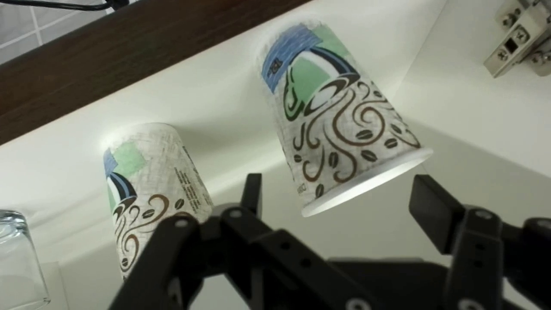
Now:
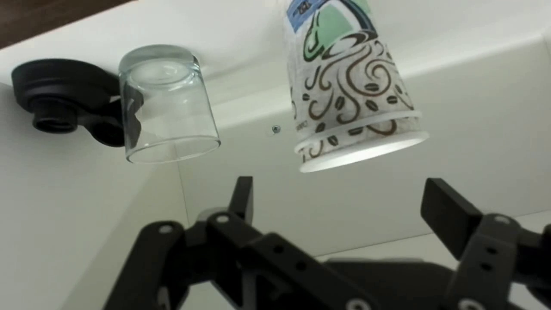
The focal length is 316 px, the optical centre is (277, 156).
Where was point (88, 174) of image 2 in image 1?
out of view
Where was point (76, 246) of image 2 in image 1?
out of view
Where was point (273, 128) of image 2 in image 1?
hidden
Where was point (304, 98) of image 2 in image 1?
moved
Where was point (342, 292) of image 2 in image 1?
on the gripper
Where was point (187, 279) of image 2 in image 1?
on the gripper
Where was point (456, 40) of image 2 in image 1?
hidden
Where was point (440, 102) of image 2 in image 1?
hidden
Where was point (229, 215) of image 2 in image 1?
on the gripper
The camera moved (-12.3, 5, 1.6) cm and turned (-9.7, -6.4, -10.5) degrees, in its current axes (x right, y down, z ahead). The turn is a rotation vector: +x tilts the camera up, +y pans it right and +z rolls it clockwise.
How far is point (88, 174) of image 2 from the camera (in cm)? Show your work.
In image 1: out of view, so can't triangulate
Estimated depth ≈ 33.2 cm
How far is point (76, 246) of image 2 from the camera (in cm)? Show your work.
In image 1: out of view, so can't triangulate
Estimated depth ≈ 30.2 cm
